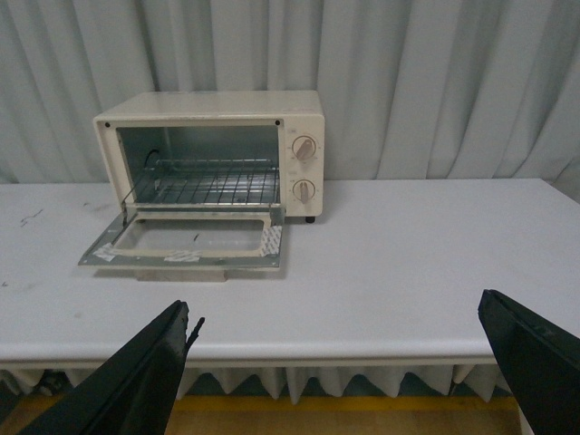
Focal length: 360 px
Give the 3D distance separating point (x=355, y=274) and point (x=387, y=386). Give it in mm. 525
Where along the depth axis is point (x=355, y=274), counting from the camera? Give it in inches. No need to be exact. 22
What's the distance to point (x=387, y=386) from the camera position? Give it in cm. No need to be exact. 92
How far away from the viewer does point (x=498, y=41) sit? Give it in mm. 660
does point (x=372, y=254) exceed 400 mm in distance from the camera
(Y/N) Y
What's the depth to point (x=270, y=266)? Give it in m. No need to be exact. 0.49
